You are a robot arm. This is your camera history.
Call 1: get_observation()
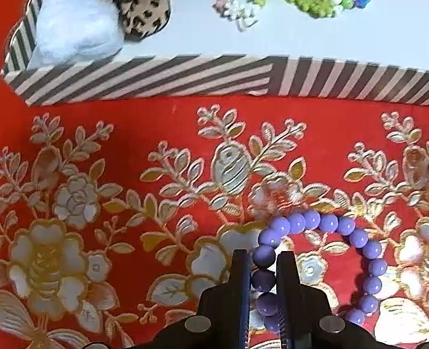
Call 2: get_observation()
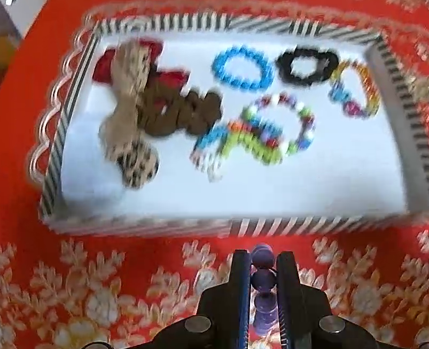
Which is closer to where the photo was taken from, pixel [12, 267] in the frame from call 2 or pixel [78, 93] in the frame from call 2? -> pixel [12, 267] in the frame from call 2
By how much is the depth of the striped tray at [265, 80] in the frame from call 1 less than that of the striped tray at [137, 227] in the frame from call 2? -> 3.1 in
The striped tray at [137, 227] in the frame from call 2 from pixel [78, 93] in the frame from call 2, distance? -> 5.9 in
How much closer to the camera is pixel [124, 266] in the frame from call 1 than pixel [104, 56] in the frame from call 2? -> 6.9 in
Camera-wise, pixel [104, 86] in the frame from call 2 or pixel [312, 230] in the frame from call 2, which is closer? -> pixel [312, 230] in the frame from call 2
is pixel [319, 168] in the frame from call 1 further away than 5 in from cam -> yes
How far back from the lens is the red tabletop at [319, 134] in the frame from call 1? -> 6.5 in
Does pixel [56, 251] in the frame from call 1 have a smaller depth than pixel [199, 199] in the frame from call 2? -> yes
